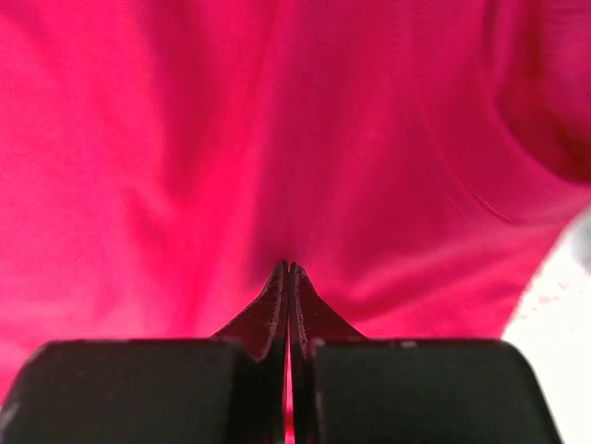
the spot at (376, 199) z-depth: 0.14m
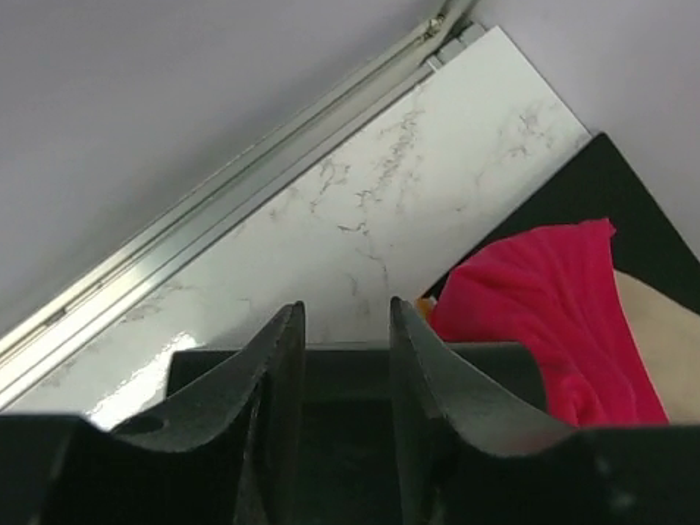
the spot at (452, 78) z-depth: 0.51m
